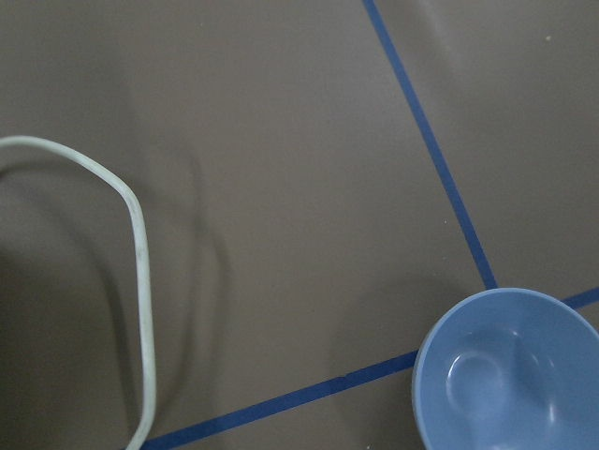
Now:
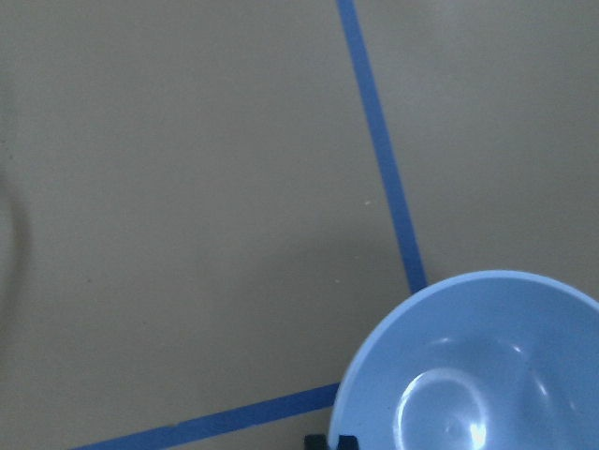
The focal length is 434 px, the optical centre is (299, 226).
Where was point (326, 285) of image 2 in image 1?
[426, 277]
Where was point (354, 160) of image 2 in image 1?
[432, 194]
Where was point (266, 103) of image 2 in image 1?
[369, 160]
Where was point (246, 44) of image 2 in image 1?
[350, 121]
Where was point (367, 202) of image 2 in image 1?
[444, 221]
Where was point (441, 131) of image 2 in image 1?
[486, 171]
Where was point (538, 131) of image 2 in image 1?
[548, 166]
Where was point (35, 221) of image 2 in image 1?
[230, 250]
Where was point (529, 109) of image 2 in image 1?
[540, 151]
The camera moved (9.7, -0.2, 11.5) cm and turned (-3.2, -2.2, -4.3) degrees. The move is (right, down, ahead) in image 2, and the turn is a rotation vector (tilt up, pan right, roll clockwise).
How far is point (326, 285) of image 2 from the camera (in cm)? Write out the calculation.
Same point in image 1: (426, 277)
Lens distortion: small
Corrected for the turn = (426, 277) rotated by (3.2, 2.2, 4.3) degrees = (440, 263)
Shift in x = 440 - 326 = 114 px
Pixels from centre = 440 - 299 = 141 px
Depth = (focal length * move right - pixels from centre * move ahead) / shift = (434 * 9.7 - 141 * 11.5) / 114 = (4209.8 - 1621.5) / 114 = 2588.3 / 114 = 22.7 cm
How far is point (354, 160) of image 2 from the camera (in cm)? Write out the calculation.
Same point in image 1: (432, 194)
Lens distortion: small
Corrected for the turn = (432, 194) rotated by (3.2, 2.2, 4.3) degrees = (454, 180)
Shift in x = 454 - 354 = 100 px
Pixels from centre = 454 - 299 = 155 px
Depth = (focal length * move right - pixels from centre * move ahead) / shift = (434 * 9.7 - 155 * 11.5) / 100 = (4209.8 - 1782.5) / 100 = 2427.3 / 100 = 24.3 cm
